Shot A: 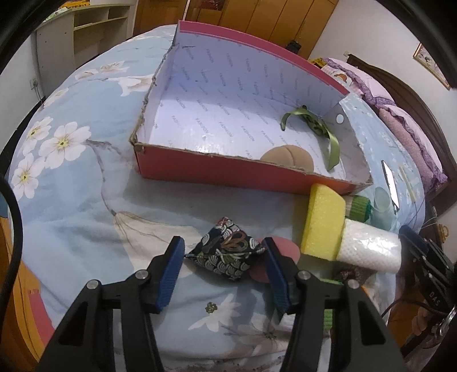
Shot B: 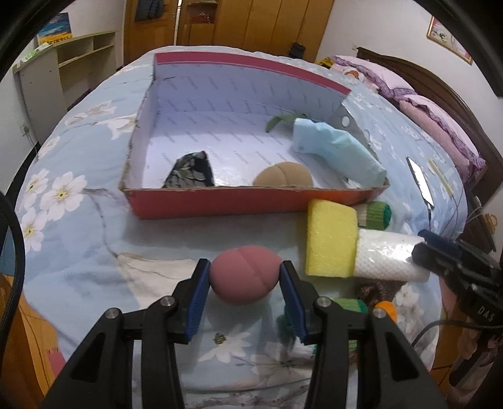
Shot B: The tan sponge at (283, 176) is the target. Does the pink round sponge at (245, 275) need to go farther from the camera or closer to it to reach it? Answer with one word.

Farther

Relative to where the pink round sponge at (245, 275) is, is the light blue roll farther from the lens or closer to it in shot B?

Farther

